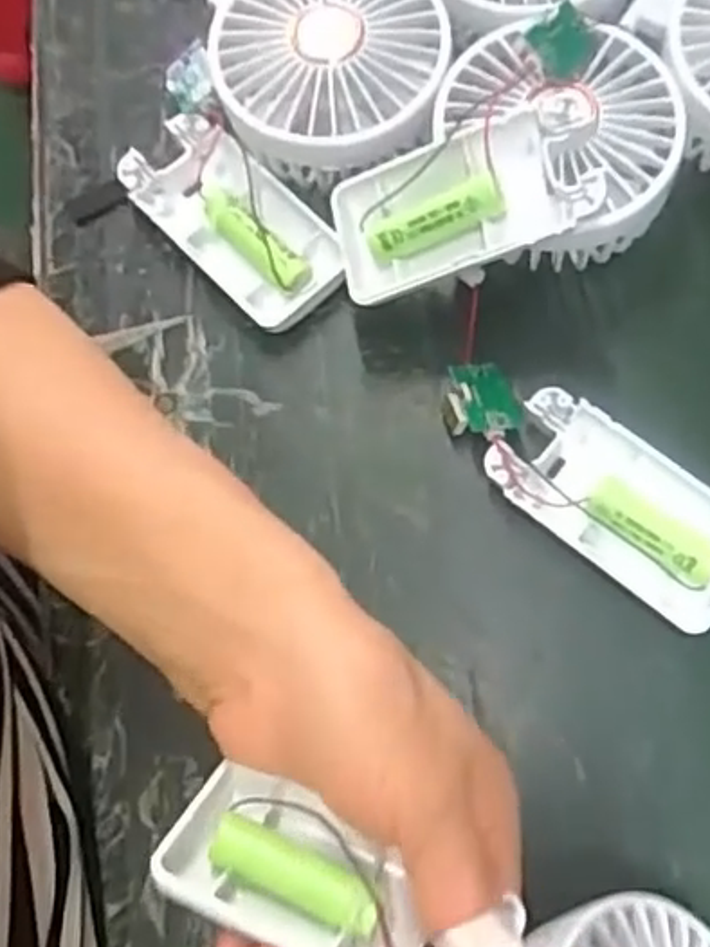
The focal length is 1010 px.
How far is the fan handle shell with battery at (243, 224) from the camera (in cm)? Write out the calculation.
Opposite edges: (132, 148), (306, 318)
Real size ≈ 9.1 cm
Apparent size = √((306 - 132)² + (318 - 148)²) = 243 px
Depth = focal length · real size / apparent size = 1010 · 9.1 / 243 = 37.8 cm
